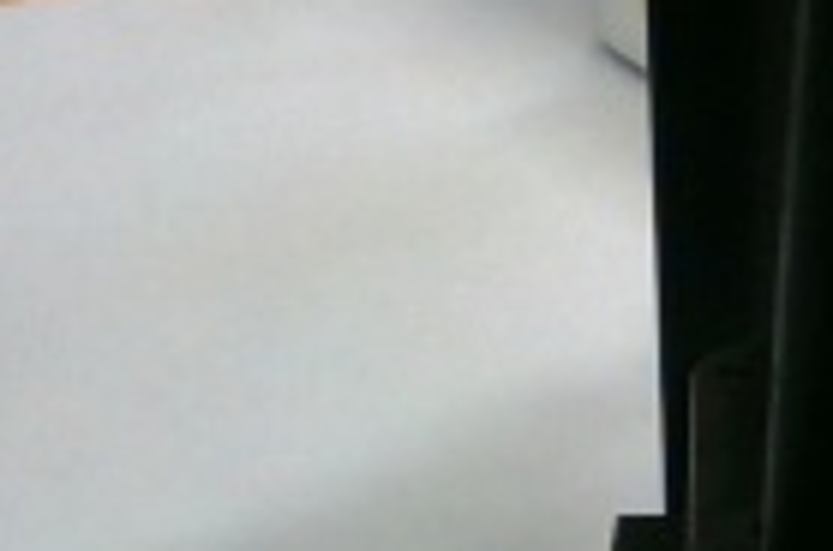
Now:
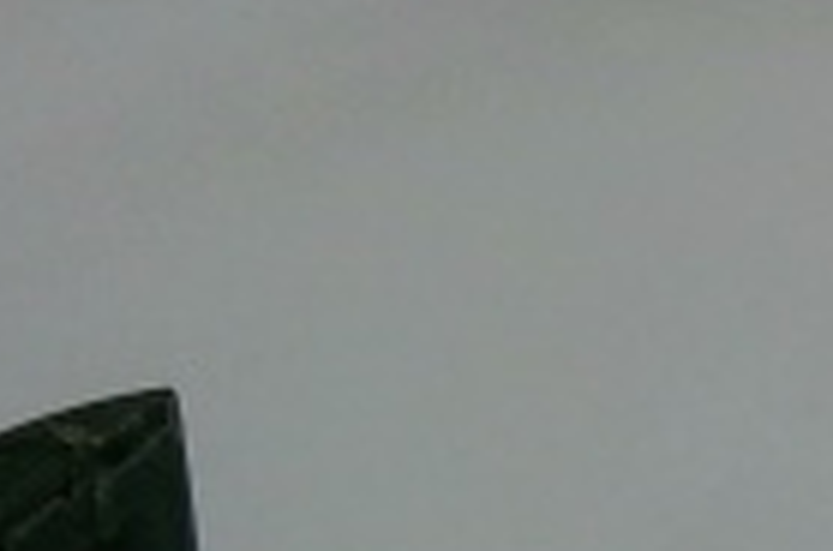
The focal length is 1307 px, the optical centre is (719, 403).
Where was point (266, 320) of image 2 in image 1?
out of view
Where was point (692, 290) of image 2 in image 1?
out of view
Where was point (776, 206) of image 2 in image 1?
out of view
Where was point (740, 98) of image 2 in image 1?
out of view
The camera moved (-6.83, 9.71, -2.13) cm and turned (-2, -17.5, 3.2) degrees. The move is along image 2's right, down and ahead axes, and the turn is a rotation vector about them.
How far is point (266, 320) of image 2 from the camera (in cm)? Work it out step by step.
Same point in image 1: out of view, so can't triangulate
Estimated depth ≈ 23.5 cm
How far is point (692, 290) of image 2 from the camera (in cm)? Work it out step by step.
Same point in image 1: out of view, so can't triangulate
Estimated depth ≈ 23.4 cm
